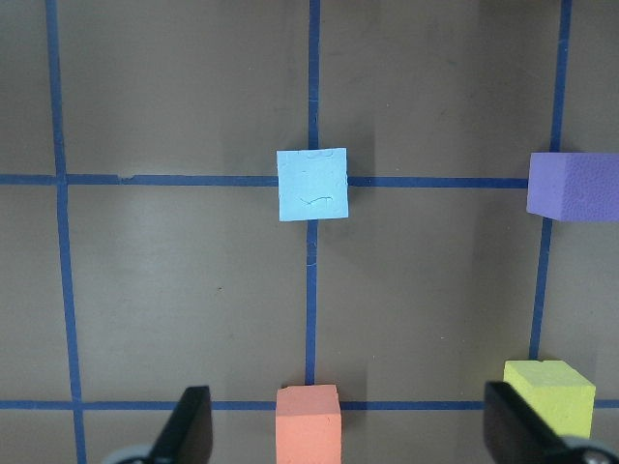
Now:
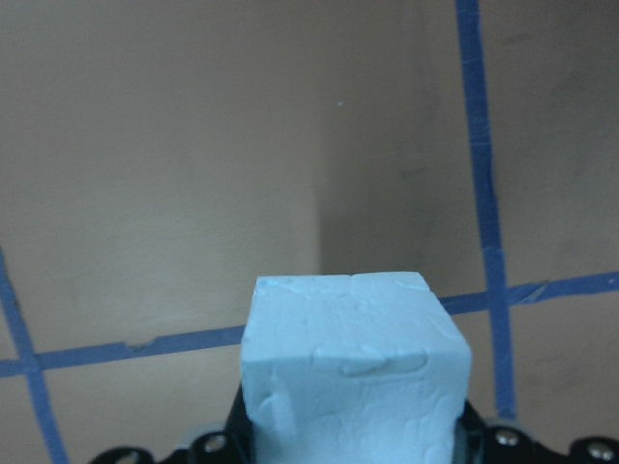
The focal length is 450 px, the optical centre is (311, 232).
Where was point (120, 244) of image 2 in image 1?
[126, 120]
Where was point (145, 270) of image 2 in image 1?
[136, 136]
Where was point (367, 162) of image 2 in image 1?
[258, 100]
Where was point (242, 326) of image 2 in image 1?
[182, 175]
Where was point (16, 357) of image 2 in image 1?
[55, 174]
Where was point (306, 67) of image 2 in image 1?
[235, 48]
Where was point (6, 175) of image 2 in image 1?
[73, 73]
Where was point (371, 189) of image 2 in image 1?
[259, 114]
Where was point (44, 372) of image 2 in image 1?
[68, 185]
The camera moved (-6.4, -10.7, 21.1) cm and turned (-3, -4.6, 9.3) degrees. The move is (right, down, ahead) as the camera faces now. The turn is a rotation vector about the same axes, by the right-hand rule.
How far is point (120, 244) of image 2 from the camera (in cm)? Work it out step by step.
Same point in image 1: (126, 120)
Lens distortion: small
Corrected for the turn = (126, 120) rotated by (3, 4.6, -9.3) degrees = (148, 127)
Parallax in y = 127 - 244 = -117 px
Pixels from centre = 127 - 232 = -105 px
Depth = (focal length * move down - pixels from centre * move ahead) / parallax = (450 * (-10.7) - (-105) * 21.1) / (-117) = (-4815 - (-2215.5)) / (-117) = -2599.5 / (-117) = 22.2 cm
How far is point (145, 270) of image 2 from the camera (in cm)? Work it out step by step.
Same point in image 1: (136, 136)
Lens distortion: small
Corrected for the turn = (136, 136) rotated by (3, 4.6, -9.3) degrees = (160, 141)
Parallax in y = 141 - 270 = -129 px
Pixels from centre = 141 - 232 = -91 px
Depth = (focal length * move down - pixels from centre * move ahead) / parallax = (450 * (-10.7) - (-91) * 21.1) / (-129) = (-4815 - (-1920.1)) / (-129) = -2894.9 / (-129) = 22.4 cm
